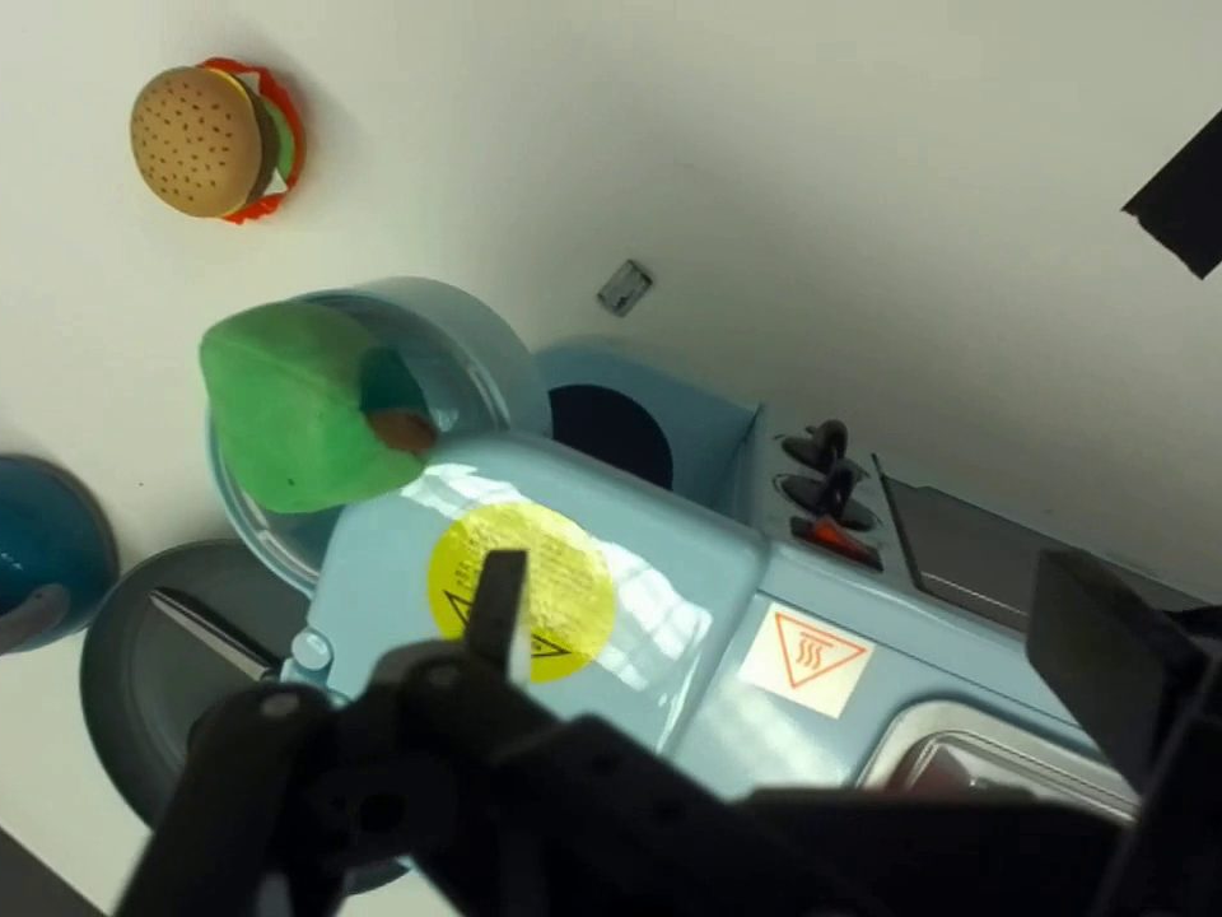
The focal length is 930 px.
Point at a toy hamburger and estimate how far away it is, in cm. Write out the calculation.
Location: (215, 129)
Opposite edges: (137, 164), (299, 122)
Size in pixels = √((299 − 137)² + (164 − 122)²) = 167 px
Real size ≈ 7.9 cm
Distance = focal length × real size ÷ size in pixels = 930 × 7.9 ÷ 167 = 44.0 cm
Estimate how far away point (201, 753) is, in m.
0.100
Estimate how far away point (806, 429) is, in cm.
43.5
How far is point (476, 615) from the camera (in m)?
0.132
